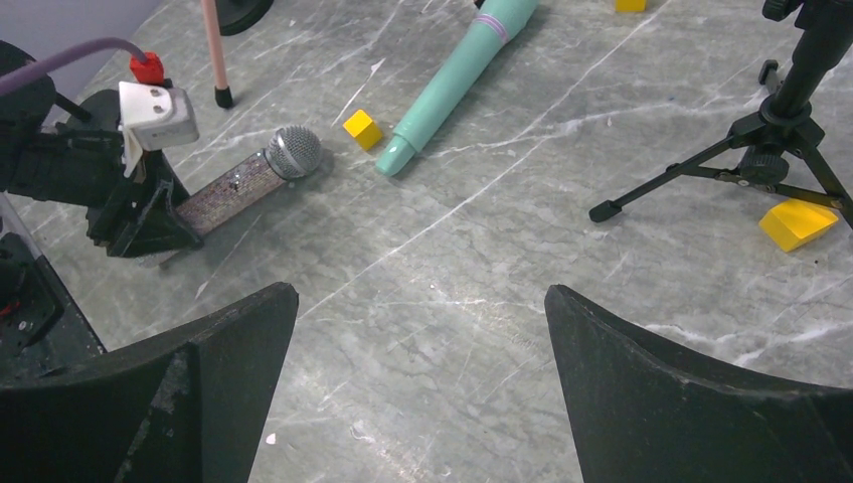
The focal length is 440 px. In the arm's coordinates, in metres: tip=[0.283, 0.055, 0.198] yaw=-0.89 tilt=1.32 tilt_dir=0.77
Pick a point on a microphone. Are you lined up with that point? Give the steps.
Microphone: pixel (286, 161)
Going straight down, the gripper lands at: (515, 371)
Gap right in the picture ≈ -0.198 m
Gap up in the picture ≈ 0.198 m
Picture right, in the arm's axes = (cos(yaw), sin(yaw)) = (cos(-0.89), sin(-0.89)) = (0.629, -0.777)
Picture up, in the arm's axes = (-sin(yaw), cos(yaw)) = (0.777, 0.629)
Move = gap right × picture right + gap up × picture up = -0.198 × (0.629, -0.777) + 0.198 × (0.777, 0.629) = (0.029, 0.278) m
New position = tip + move = (0.283, 0.055) + (0.029, 0.278) = (0.312, 0.333) m
Distance to move = √(0.029² + 0.278²) = 0.280 m
Lined up (within 0.02 m)? 0.280 ≥ 0.02, so no
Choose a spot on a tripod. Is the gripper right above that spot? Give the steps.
Tripod: pixel (777, 131)
Going straight down, the gripper lands at: (515, 371)
Gap right in the picture ≈ 0.168 m
Gap up in the picture ≈ 0.109 m
Picture right, in the arm's axes = (cos(yaw), sin(yaw)) = (cos(-0.89), sin(-0.89)) = (0.629, -0.777)
Picture up, in the arm's axes = (-sin(yaw), cos(yaw)) = (0.777, 0.629)
Move = gap right × picture right + gap up × picture up = 0.168 × (0.629, -0.777) + 0.109 × (0.777, 0.629) = (0.190, -0.062) m
New position = tip + move = (0.283, 0.055) + (0.190, -0.062) = (0.473, -0.007) m
Distance to move = √(0.190² + (-0.062)²) = 0.200 m
Lined up (within 0.02 m)? 0.200 ≥ 0.02, so no
